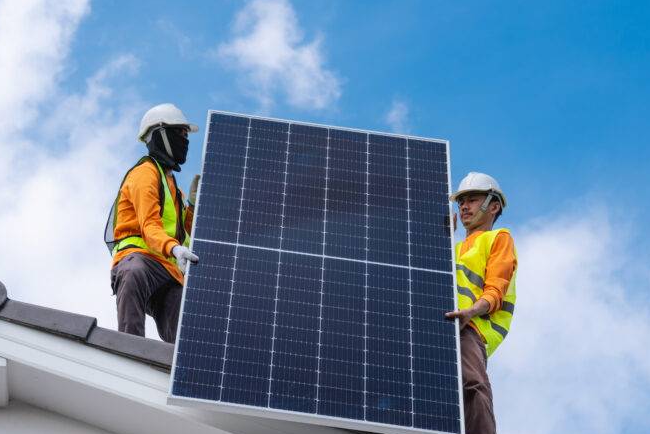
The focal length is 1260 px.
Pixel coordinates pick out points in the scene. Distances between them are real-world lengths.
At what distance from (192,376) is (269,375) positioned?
1.56 ft

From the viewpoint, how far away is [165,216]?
993cm

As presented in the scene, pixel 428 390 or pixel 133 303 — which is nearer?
pixel 428 390

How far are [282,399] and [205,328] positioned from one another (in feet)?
2.28

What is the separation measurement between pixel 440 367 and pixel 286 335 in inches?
39.0

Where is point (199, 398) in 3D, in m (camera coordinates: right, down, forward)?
(-0.73, 1.06, 7.35)

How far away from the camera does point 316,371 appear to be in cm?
768

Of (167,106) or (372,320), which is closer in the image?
(372,320)

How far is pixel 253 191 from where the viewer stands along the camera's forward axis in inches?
341

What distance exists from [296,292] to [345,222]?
2.50ft

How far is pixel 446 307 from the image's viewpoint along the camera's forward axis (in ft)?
27.2

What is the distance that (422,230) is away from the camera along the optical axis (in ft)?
28.5

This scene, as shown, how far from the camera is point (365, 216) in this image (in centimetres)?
871

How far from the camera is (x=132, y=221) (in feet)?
32.2

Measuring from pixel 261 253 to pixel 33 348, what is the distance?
1593 millimetres

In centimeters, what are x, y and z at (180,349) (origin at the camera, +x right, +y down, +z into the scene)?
(-87, 80, 760)

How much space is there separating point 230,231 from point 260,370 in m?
1.14

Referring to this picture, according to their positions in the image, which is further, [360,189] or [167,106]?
[167,106]

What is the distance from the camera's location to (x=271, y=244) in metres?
8.36

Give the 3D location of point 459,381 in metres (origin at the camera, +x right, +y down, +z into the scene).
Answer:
(0.84, 1.03, 7.85)

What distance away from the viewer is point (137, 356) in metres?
7.70
